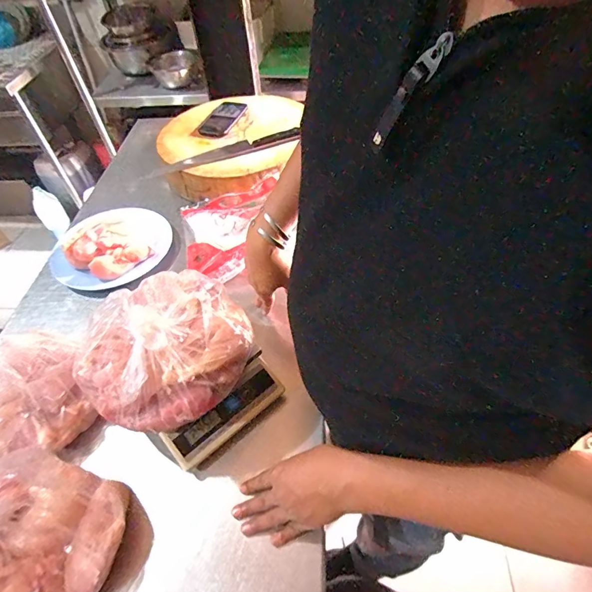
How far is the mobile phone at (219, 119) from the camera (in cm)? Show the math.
Edges: (238, 102), (206, 137)
True size parallel to the image plane ≈ 12.1 cm
Apparent size = √((238 - 206)² + (137 - 102)²) = 47 px
Focal length ≈ 390 px
Distance from the camera = focal length · true size / apparent size = 390 · 12.1 / 47 = 100.4 cm
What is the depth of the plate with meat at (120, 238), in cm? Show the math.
Edges: (50, 270), (172, 229)
True size parallel to the image plane ≈ 26.1 cm
Apparent size = √((172 - 50)² + (270 - 229)²) = 129 px
Distance from the camera = focal length · true size / apparent size = 390 · 26.1 / 129 = 78.9 cm
